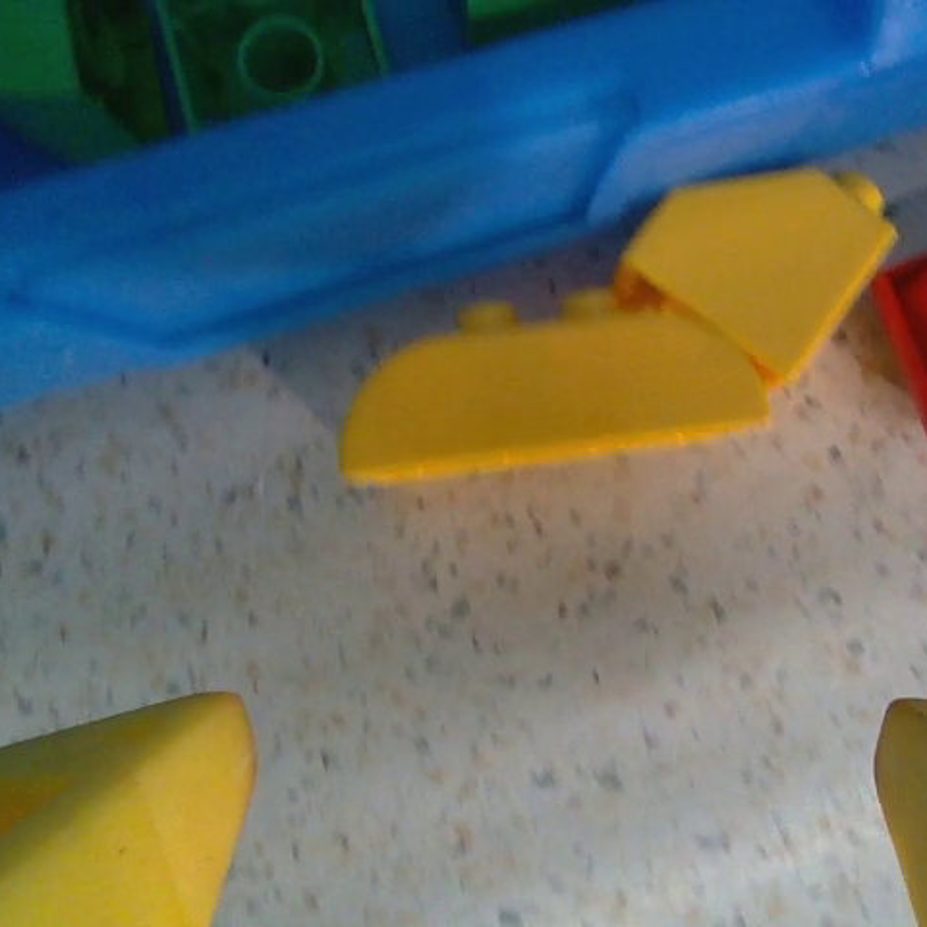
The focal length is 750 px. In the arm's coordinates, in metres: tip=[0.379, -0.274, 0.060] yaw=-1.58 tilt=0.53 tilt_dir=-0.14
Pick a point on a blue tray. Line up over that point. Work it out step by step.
Blue tray: pixel (186, 250)
Spot straight below the gripper: (545, 659)
Error right in the image ≈ -0.044 m
Error up in the image ≈ 0.058 m
Image right, in the arm's axes = (cos(yaw), sin(yaw)) = (cos(-1.58), sin(-1.58)) = (-0.009, -1.000)
Image up, in the arm's axes = (-sin(yaw), cos(yaw)) = (1.000, -0.009)
Move = error right · image right + error up · image up = -0.044 · (-0.009, -1.000) + 0.058 · (1.000, -0.009) = (0.058, 0.043) m
Target = tip + move = (0.379, -0.274) + (0.058, 0.043) = (0.437, -0.231) m
Distance to move = √(0.058² + 0.043²) = 0.072 m
Lined up to begin with (within 0.02 m)? 0.072 ≥ 0.02, so no
